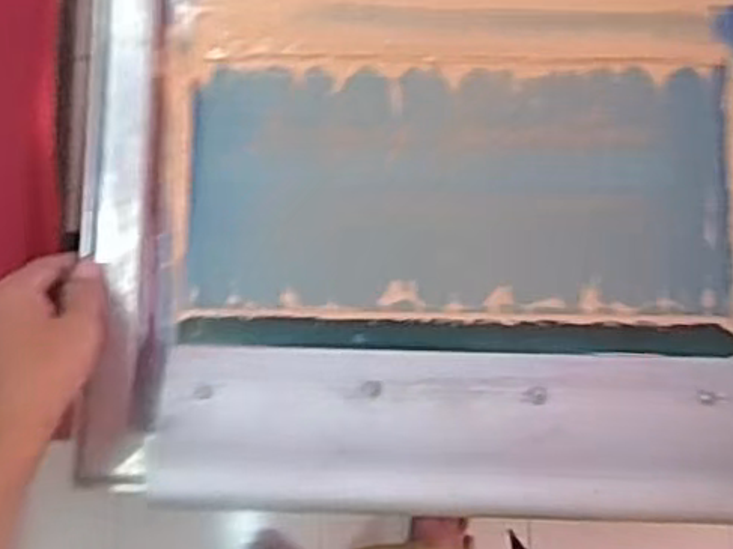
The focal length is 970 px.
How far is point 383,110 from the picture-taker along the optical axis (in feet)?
2.080

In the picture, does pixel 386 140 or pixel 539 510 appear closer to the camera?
pixel 539 510

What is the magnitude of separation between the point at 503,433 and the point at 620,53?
0.862ft

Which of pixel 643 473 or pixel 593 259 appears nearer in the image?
pixel 643 473

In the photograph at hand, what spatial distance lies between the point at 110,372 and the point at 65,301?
0.185 feet

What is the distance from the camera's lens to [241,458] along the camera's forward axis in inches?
21.77

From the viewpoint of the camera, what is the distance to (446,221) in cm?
62.2

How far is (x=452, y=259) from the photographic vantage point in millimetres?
619

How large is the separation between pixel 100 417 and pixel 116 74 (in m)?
0.220

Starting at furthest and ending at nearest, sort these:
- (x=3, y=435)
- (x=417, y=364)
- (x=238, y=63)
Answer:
(x=238, y=63) → (x=417, y=364) → (x=3, y=435)

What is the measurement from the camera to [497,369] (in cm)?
57.8

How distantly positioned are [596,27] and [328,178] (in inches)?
8.01

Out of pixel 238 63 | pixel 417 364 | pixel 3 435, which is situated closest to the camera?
pixel 3 435

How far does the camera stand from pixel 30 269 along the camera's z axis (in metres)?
0.573

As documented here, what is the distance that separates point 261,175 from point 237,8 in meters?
0.118

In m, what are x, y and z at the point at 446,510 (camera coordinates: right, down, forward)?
(0.046, 0.135, 0.551)

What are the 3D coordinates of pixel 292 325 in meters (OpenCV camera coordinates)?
(-0.047, 0.032, 0.609)

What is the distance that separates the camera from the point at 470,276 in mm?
617

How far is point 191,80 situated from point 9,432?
10.20 inches

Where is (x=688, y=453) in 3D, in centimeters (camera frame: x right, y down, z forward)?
(18.3, 10.2, 54.8)

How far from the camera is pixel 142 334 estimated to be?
0.614 m

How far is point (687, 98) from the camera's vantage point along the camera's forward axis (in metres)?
0.623
